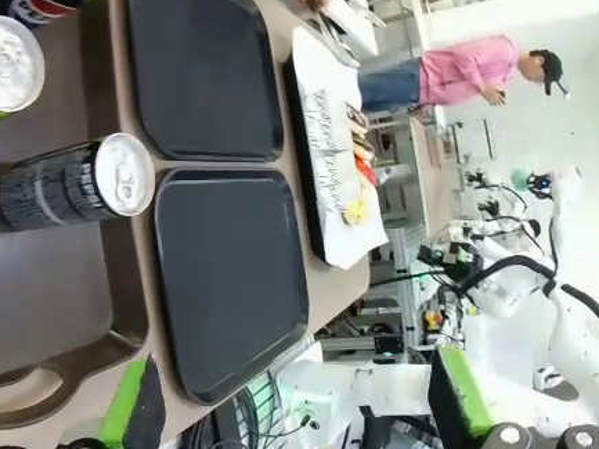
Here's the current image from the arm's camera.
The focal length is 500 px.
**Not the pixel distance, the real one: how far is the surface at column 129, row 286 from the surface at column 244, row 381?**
Approx. 0.25 m.

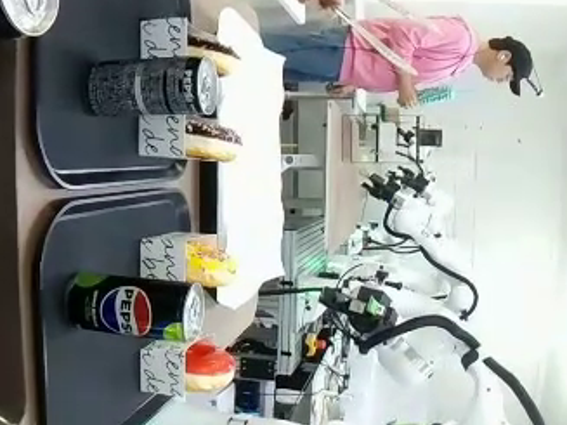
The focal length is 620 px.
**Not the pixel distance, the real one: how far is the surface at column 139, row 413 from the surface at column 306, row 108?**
Approx. 2.29 m.

